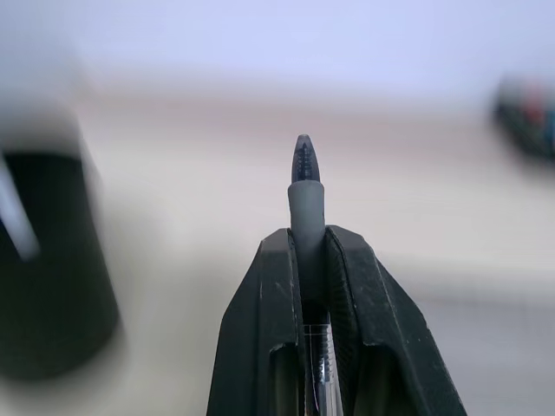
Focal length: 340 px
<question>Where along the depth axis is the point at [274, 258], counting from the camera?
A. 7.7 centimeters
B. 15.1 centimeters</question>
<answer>A</answer>
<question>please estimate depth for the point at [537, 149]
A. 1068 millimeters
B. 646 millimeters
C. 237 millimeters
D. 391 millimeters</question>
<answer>D</answer>
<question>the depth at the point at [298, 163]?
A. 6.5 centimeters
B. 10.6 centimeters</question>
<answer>B</answer>
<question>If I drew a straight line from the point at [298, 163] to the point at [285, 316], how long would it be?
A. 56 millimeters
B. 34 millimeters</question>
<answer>A</answer>
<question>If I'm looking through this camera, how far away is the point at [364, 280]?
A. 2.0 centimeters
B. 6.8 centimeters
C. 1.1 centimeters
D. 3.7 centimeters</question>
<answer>B</answer>
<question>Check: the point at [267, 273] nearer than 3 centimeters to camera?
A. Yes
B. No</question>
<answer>B</answer>
